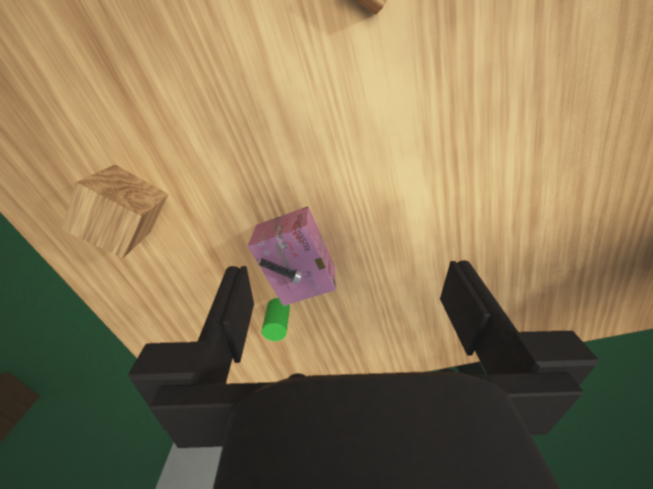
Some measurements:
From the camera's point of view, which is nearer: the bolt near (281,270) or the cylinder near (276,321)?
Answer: The bolt
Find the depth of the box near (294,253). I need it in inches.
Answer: 10.2 inches
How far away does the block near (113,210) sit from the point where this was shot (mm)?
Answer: 230 millimetres
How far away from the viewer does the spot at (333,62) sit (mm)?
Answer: 223 millimetres
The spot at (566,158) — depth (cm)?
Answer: 26.3 centimetres
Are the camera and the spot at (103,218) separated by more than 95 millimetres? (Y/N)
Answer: Y
